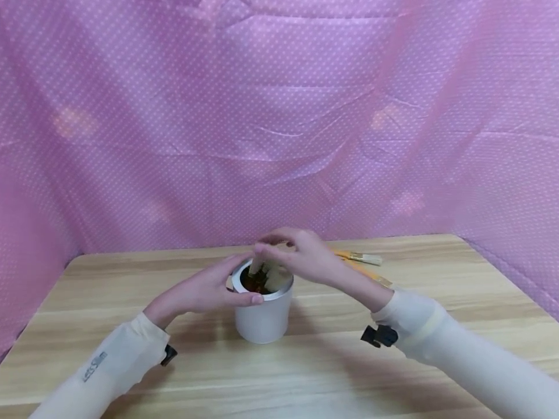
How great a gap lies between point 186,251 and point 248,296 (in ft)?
1.217

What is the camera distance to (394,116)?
0.578 m

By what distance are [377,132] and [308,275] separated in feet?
1.245

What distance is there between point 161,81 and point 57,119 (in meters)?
0.201

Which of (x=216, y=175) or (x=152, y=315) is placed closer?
(x=152, y=315)

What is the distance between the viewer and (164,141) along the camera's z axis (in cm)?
51.4

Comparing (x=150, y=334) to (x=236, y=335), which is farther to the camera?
(x=236, y=335)

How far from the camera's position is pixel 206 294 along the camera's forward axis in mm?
390

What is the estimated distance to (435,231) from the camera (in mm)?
795

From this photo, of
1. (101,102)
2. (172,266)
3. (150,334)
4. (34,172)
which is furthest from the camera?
(172,266)

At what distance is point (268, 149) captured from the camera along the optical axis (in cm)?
54.1

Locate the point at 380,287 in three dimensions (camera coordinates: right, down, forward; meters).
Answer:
(0.132, 0.114, 0.382)

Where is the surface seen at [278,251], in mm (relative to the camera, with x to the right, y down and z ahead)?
(-2, 68, 408)

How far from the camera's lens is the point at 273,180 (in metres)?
0.595

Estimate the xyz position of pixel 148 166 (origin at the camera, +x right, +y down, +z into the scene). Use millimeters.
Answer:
(-263, -96, 544)

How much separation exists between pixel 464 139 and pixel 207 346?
691 millimetres

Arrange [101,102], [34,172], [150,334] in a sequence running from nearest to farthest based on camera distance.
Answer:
[150,334] → [101,102] → [34,172]

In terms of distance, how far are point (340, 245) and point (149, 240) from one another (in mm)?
485

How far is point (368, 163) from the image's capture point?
0.633m

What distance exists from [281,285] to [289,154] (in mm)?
278

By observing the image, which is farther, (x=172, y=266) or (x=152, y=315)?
(x=172, y=266)

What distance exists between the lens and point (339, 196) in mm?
677

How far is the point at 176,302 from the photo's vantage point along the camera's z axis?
0.371 meters
